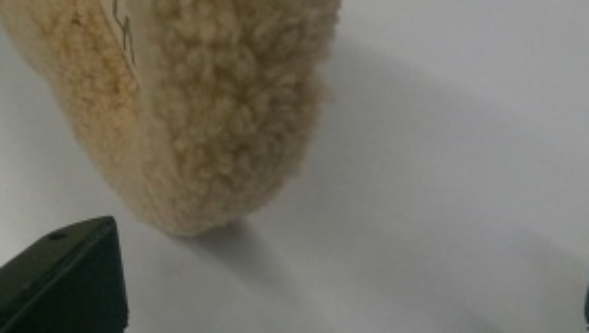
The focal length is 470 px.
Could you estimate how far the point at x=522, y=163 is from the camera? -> 5.6 in
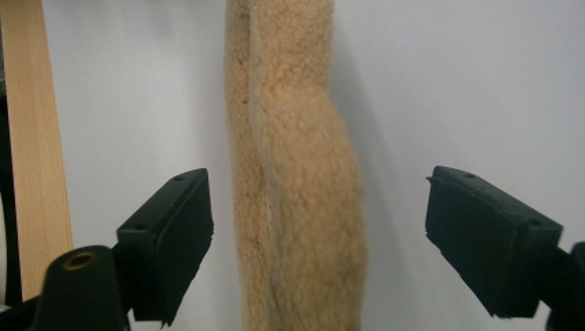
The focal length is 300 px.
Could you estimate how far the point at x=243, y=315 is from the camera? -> 7.8 in
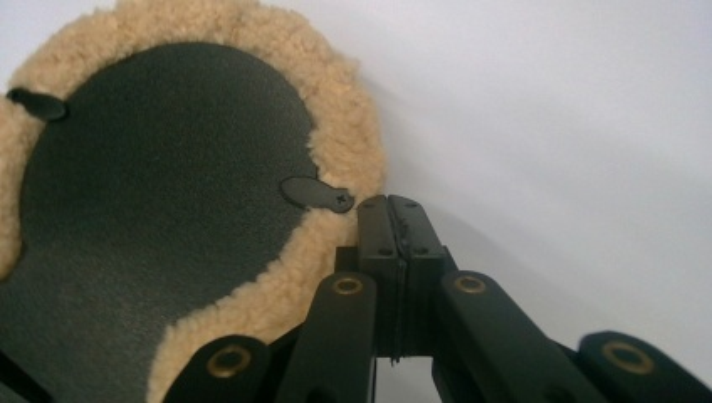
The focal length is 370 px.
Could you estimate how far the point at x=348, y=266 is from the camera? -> 3.4 in
